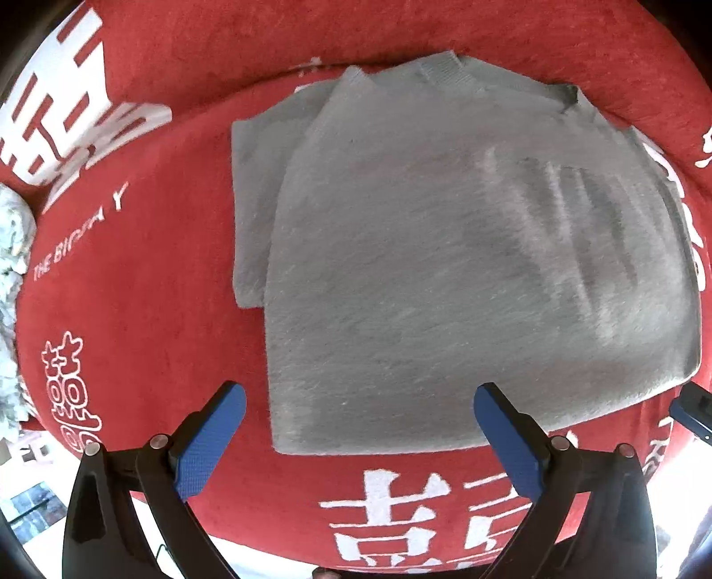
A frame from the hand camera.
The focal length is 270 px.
(1) Please tell me the depth of the grey garment seen at (445, 267) as seen from the camera. Roughly is fine. Write numbers in words.
Solution: fourteen centimetres
(2) How far back from the lens is the red cloth seen at (156, 312)? Roughly is fine. Write numbers in words.
Solution: nineteen centimetres
(3) The point at (515, 269) is it farther from camera than the point at (269, 145)?
Solution: no
(4) What distance is there between the point at (558, 220) and the point at (515, 269)? Roughly is fine. Write numbers in words.
Solution: five centimetres
